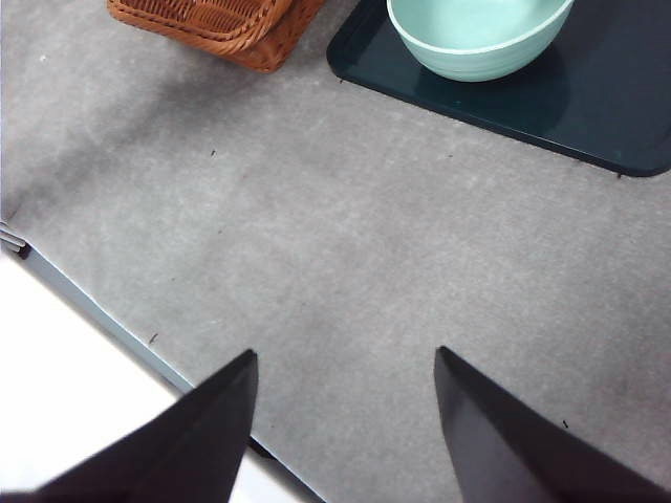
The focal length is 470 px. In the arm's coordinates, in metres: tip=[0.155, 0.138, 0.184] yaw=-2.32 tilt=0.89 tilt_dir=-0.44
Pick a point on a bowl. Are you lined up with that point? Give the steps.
Bowl: pixel (476, 37)
Going straight down, the gripper lands at: (449, 429)
Gap right in the image ≈ 0.048 m
Gap up in the image ≈ 0.271 m
Image right, in the arm's axes = (cos(yaw), sin(yaw)) = (cos(-2.32), sin(-2.32)) = (-0.681, -0.732)
Image up, in the arm's axes = (-sin(yaw), cos(yaw)) = (0.732, -0.681)
Move = gap right × image right + gap up × image up = 0.048 × (-0.681, -0.732) + 0.271 × (0.732, -0.681) = (0.166, -0.220) m
Target = tip + move = (0.155, 0.138) + (0.166, -0.220) = (0.321, -0.082) m
Distance to move = √(0.166² + (-0.220)²) = 0.276 m
Lined up (within 0.02 m)? 0.276 ≥ 0.02, so no
